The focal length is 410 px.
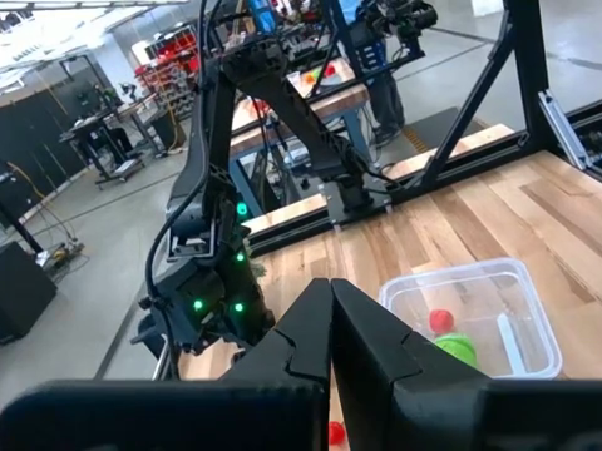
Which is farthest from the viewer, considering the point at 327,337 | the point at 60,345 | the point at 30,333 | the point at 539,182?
the point at 30,333

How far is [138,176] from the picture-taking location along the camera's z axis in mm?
4734

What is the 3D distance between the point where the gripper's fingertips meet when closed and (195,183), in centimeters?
37.4

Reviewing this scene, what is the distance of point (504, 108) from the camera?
2432 mm

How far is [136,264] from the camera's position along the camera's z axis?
9.500ft

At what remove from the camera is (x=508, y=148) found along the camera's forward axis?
2.494 ft

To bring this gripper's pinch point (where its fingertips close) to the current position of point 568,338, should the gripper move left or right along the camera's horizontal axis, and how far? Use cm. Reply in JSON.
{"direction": "right", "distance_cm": 27.5}

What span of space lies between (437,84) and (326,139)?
303.1 cm

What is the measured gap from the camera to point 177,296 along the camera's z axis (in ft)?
1.426

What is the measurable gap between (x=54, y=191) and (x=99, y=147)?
0.703 metres

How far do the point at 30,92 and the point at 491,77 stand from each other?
507.6 cm

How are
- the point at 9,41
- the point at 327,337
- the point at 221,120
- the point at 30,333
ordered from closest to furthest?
the point at 327,337 < the point at 221,120 < the point at 30,333 < the point at 9,41

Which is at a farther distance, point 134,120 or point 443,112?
point 134,120

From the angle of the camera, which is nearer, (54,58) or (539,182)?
(539,182)

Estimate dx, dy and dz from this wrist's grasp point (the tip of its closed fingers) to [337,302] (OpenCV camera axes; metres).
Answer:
(-0.001, -0.003, -0.020)

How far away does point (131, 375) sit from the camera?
6.161 ft

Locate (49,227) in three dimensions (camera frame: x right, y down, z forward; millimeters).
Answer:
(-2512, 20, 4012)

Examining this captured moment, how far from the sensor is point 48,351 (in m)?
2.377

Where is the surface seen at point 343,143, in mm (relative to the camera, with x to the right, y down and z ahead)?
(75, -146, 727)

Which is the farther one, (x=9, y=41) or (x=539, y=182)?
(x=9, y=41)

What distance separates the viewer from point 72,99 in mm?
4690

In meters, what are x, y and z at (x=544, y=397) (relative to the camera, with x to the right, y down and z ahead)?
(0.021, 0.015, 0.035)

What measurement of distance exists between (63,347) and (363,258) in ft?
7.614

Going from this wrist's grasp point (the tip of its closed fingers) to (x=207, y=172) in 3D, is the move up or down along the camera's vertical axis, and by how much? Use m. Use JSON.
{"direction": "up", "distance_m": 0.079}

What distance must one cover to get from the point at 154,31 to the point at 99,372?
4312 millimetres

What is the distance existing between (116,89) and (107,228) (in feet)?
6.613

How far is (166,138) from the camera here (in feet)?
16.122
